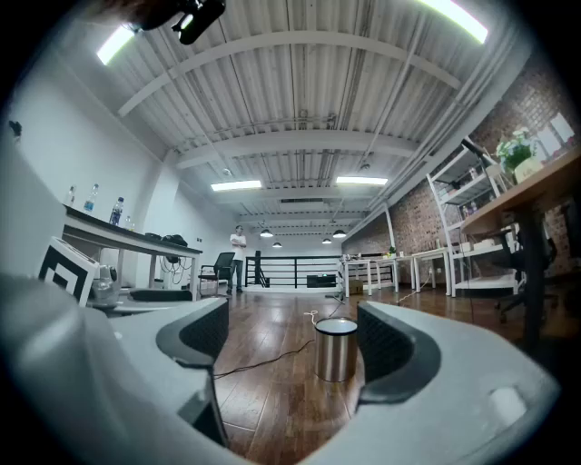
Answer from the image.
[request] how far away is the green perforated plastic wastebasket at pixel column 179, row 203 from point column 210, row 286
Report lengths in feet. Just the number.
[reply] Not in view
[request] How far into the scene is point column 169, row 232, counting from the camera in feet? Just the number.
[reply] 7.9
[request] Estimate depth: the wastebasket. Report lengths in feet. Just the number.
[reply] 1.7
